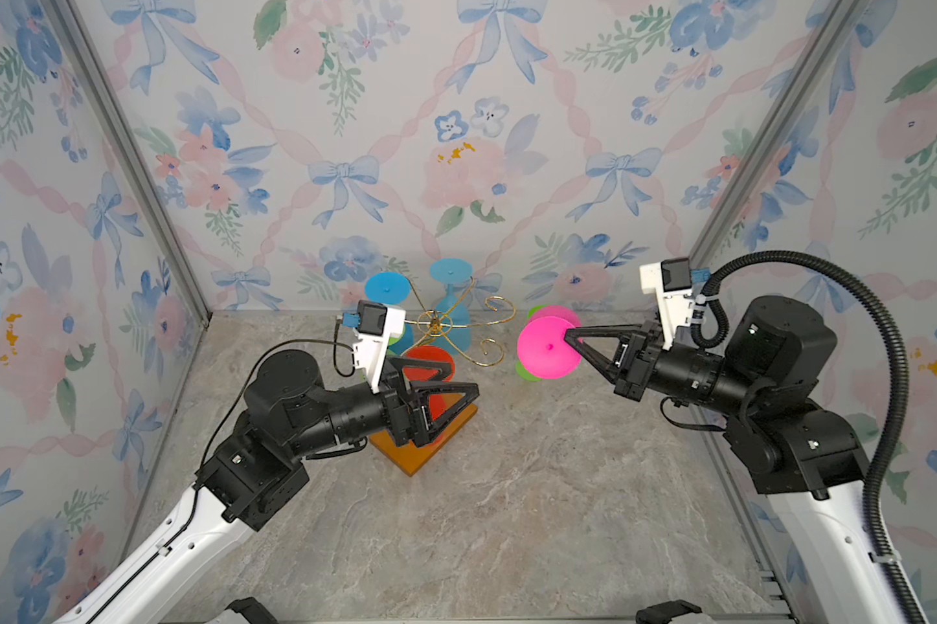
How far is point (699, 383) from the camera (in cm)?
48.8
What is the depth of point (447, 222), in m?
1.069
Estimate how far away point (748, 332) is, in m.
0.441
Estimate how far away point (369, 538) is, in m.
0.882
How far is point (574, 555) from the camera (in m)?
0.864
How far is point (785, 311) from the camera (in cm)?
43.4
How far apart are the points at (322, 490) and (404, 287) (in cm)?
42.6
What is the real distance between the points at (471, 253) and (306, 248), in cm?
38.5
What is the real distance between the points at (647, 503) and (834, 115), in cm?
72.4
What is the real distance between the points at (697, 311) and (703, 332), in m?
0.023
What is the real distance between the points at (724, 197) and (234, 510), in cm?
109.7
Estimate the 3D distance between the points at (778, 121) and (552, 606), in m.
0.941
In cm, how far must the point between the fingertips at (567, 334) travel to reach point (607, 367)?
6.0
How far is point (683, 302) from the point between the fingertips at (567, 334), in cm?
12.3
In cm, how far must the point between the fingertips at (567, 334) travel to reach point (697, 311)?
13.3
